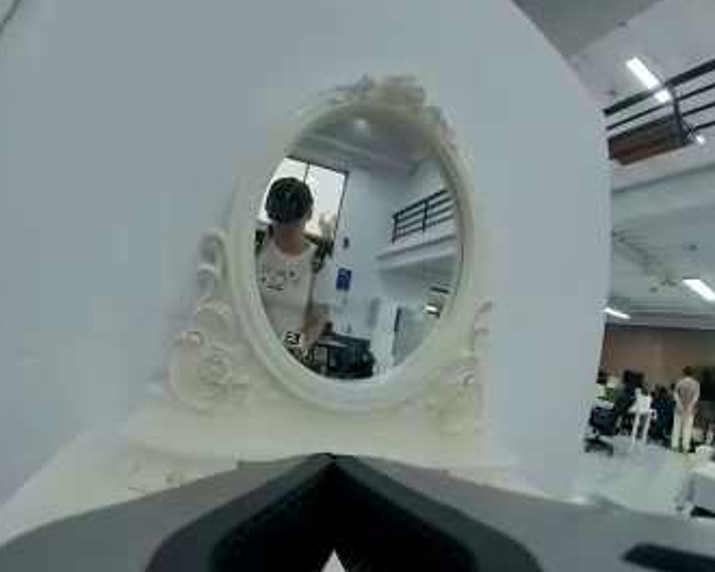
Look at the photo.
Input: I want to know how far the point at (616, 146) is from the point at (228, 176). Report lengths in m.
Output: The Euclidean distance from the point at (616, 146) to the point at (228, 176) measures 4.149m.
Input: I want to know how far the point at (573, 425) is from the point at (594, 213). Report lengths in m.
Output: The Euclidean distance from the point at (573, 425) to the point at (594, 213) measures 0.701m.
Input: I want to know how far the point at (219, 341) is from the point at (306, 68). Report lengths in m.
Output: The Euclidean distance from the point at (219, 341) to the point at (306, 68) measures 0.577m.
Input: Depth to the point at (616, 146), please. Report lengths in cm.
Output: From the lens, the point at (616, 146) is about 297.9cm away.
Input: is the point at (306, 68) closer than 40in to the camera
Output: yes
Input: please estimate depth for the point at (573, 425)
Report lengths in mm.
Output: Seen from the camera, the point at (573, 425) lies at a depth of 899mm.
